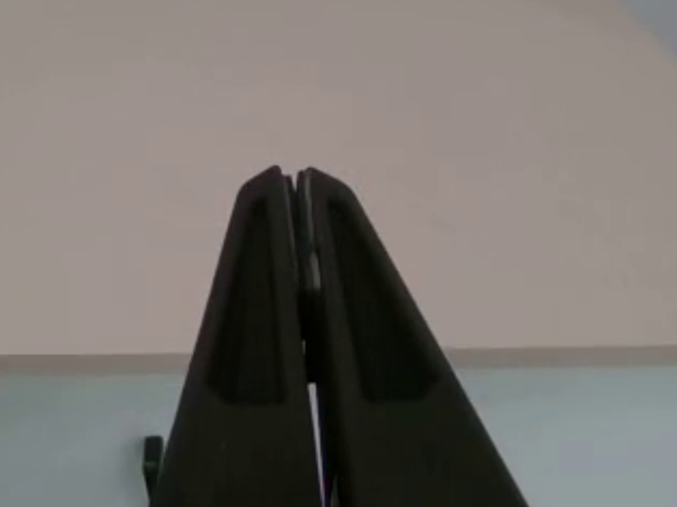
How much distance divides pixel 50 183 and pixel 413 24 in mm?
343

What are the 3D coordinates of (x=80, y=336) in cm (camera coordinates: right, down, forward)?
(-13.8, 4.4, 36.4)

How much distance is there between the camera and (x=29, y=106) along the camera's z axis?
49.2 cm

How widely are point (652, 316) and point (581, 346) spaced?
0.047 meters

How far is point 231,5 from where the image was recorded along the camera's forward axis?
0.638 metres

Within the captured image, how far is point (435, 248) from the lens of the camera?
41.7cm

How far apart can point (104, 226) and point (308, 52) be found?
9.63 inches

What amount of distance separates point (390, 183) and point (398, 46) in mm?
181

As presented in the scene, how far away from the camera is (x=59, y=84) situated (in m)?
0.518

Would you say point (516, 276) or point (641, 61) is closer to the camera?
point (516, 276)

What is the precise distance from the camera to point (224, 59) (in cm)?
55.4

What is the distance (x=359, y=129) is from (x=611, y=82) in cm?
21.6

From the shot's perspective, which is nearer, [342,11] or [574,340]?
[574,340]

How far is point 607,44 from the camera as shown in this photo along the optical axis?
61.9 centimetres

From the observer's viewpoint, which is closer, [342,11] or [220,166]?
[220,166]

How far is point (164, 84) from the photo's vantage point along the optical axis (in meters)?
0.525

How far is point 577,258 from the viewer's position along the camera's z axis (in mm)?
428

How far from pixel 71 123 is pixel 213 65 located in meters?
0.128

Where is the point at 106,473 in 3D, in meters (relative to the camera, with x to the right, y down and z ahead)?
(-0.153, 0.145, 0.454)

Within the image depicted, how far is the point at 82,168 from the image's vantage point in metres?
0.443

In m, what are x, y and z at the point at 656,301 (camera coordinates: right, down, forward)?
(0.174, 0.026, 0.418)
